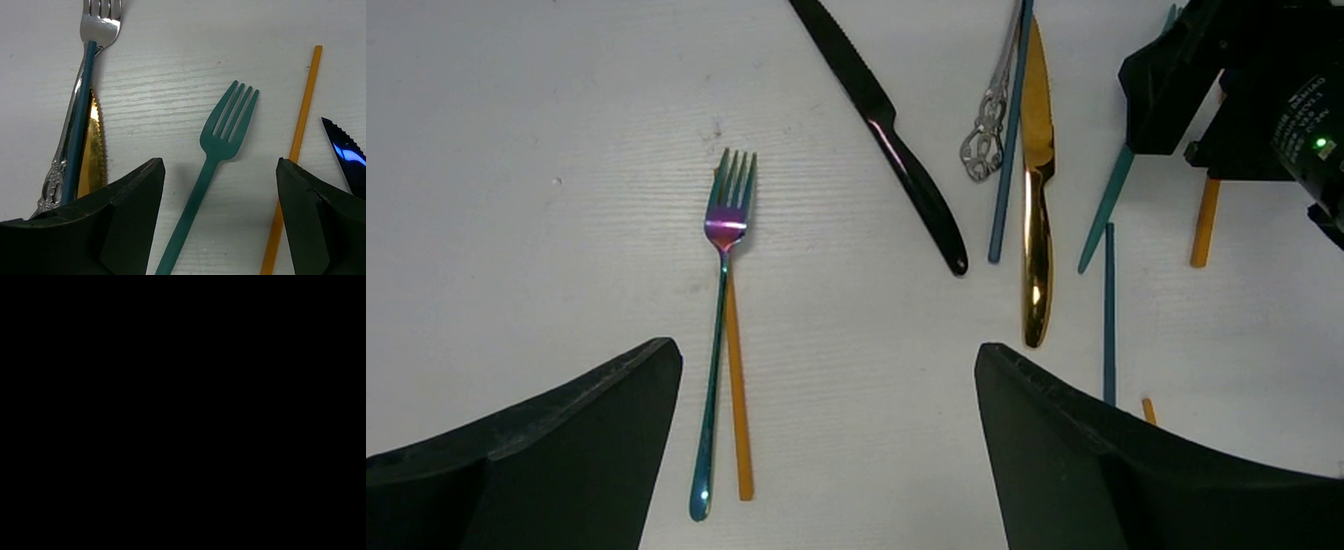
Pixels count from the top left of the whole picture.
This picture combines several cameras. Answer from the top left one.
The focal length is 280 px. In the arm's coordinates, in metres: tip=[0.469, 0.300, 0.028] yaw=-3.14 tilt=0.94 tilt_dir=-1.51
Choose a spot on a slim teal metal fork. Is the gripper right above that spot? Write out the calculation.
Slim teal metal fork: at (225, 128)
Spot straight below the gripper: (221, 164)
Error right in the image ≈ 0.002 m
Error up in the image ≈ 0.020 m
Image right, in the arm's axes = (cos(yaw), sin(yaw)) = (cos(-3.14), sin(-3.14)) = (-1.000, -0.002)
Image up, in the arm's axes = (-sin(yaw), cos(yaw)) = (0.002, -1.000)
Move = error right · image right + error up · image up = 0.002 · (-1.000, -0.002) + 0.020 · (0.002, -1.000) = (-0.002, -0.020) m
New position = tip + move = (0.469, 0.300) + (-0.002, -0.020) = (0.467, 0.280) m
Distance to move = √((-0.002)² + (-0.020)²) = 0.02010 m
Lined up (within 0.02 m)? 0.02010 ≥ 0.02, so no
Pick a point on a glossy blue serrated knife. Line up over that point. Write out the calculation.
Glossy blue serrated knife: at (355, 162)
Spot straight below the gripper: (221, 164)
Error right in the image ≈ 0.077 m
Error up in the image ≈ 0.000 m
Image right, in the arm's axes = (cos(yaw), sin(yaw)) = (cos(-3.14), sin(-3.14)) = (-1.000, -0.002)
Image up, in the arm's axes = (-sin(yaw), cos(yaw)) = (0.002, -1.000)
Move = error right · image right + error up · image up = 0.077 · (-1.000, -0.002) + 0.000 · (0.002, -1.000) = (-0.077, 0.000) m
New position = tip + move = (0.469, 0.300) + (-0.077, 0.000) = (0.392, 0.300) m
Distance to move = √((-0.077)² + 0.000²) = 0.077 m
Lined up before moving (within 0.02 m)? 0.077 ≥ 0.02, so no
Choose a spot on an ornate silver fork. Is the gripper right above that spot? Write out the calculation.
Ornate silver fork: at (101, 21)
Spot straight below the gripper: (221, 164)
Error right in the image ≈ -0.077 m
Error up in the image ≈ 0.090 m
Image right, in the arm's axes = (cos(yaw), sin(yaw)) = (cos(-3.14), sin(-3.14)) = (-1.000, -0.002)
Image up, in the arm's axes = (-sin(yaw), cos(yaw)) = (0.002, -1.000)
Move = error right · image right + error up · image up = -0.077 · (-1.000, -0.002) + 0.090 · (0.002, -1.000) = (0.077, -0.090) m
New position = tip + move = (0.469, 0.300) + (0.077, -0.090) = (0.546, 0.210) m
Distance to move = √(0.077² + (-0.090)²) = 0.118 m
Lined up (within 0.02 m)? 0.118 ≥ 0.02, so no
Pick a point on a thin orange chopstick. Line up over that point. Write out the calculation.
Thin orange chopstick: at (299, 141)
Spot straight below the gripper: (221, 164)
Error right in the image ≈ 0.045 m
Error up in the image ≈ 0.012 m
Image right, in the arm's axes = (cos(yaw), sin(yaw)) = (cos(-3.14), sin(-3.14)) = (-1.000, -0.002)
Image up, in the arm's axes = (-sin(yaw), cos(yaw)) = (0.002, -1.000)
Move = error right · image right + error up · image up = 0.045 · (-1.000, -0.002) + 0.012 · (0.002, -1.000) = (-0.045, -0.012) m
New position = tip + move = (0.469, 0.300) + (-0.045, -0.012) = (0.424, 0.288) m
Distance to move = √((-0.045)² + (-0.012)²) = 0.047 m
Lined up before moving (within 0.02 m)? 0.047 ≥ 0.02, so no
